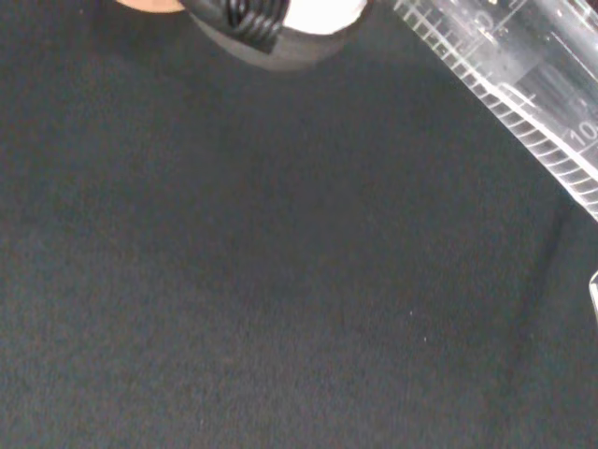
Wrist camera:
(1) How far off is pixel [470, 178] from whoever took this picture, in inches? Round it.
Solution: ~10 inches
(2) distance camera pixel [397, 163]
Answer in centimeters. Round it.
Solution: ~26 centimeters
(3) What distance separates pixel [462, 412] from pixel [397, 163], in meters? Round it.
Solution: ~0.12 meters
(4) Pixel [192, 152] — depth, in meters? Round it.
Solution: ~0.26 meters
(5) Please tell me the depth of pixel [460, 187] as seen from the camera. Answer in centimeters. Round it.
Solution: ~26 centimeters
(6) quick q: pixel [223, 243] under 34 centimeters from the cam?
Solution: Yep
